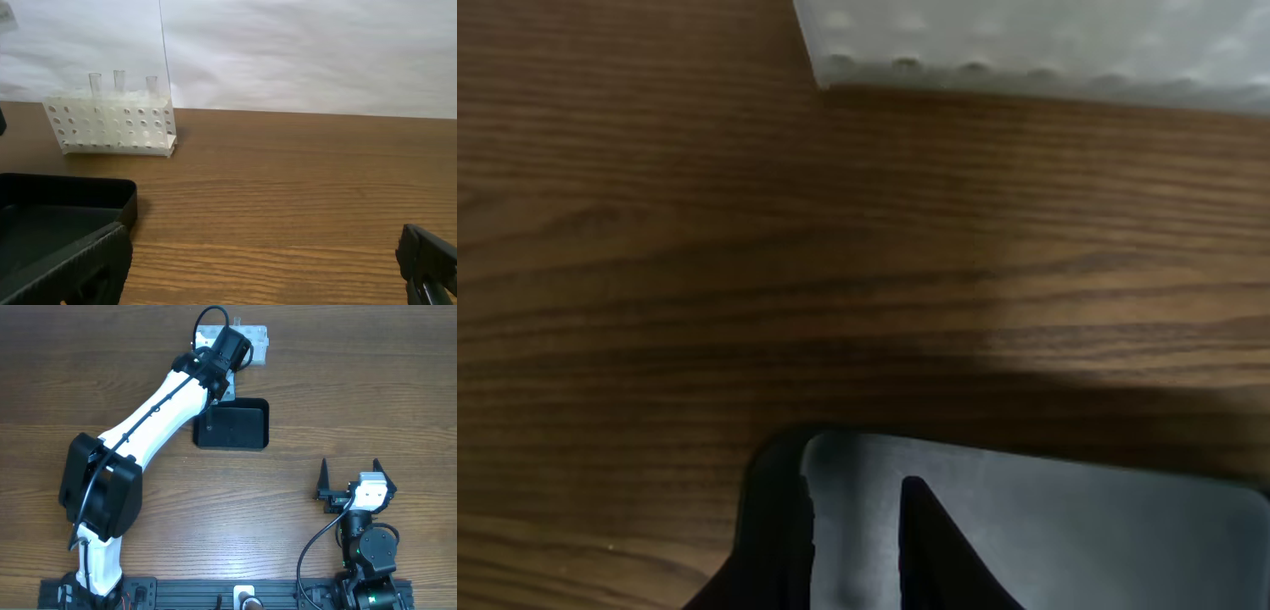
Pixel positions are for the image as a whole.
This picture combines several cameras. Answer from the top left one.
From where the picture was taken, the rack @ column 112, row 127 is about 16.4 in away.
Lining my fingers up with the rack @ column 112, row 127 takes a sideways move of 9.2 in left.
